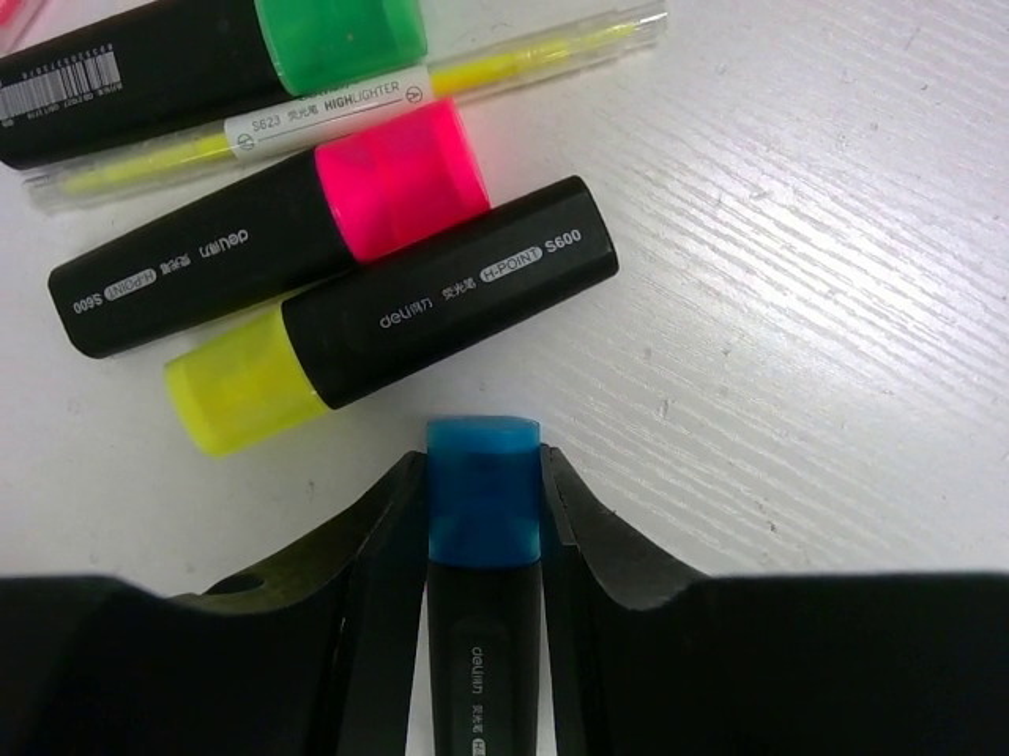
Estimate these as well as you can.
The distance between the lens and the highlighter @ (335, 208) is 13 cm.
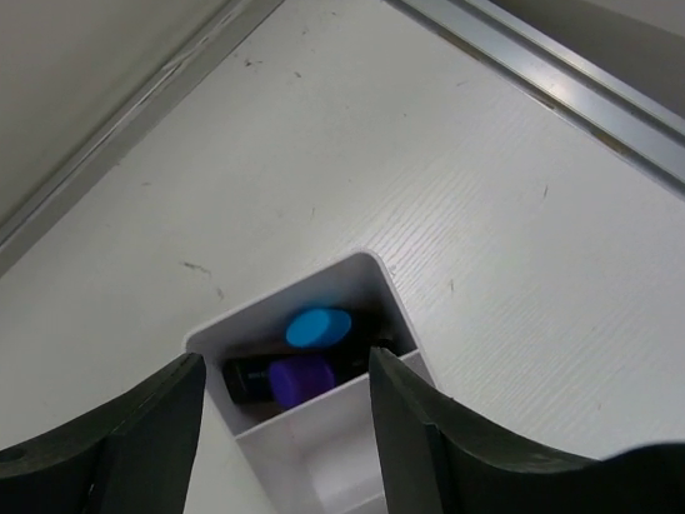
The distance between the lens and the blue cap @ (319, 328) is 24 cm.
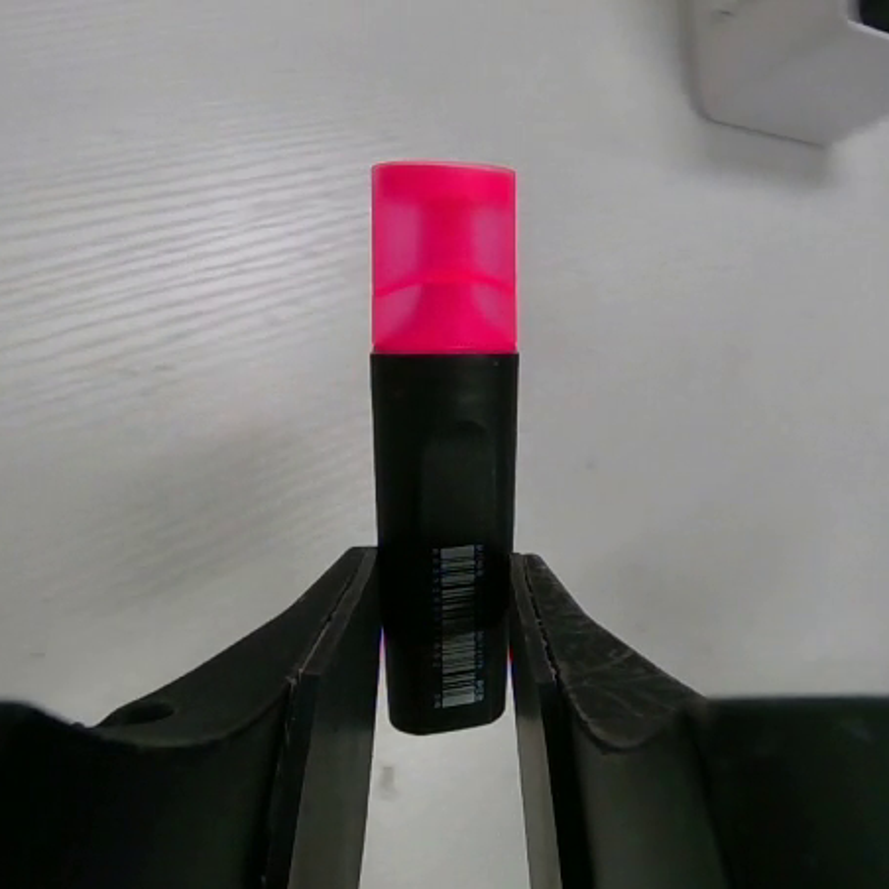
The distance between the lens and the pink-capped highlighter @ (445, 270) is 13 cm.
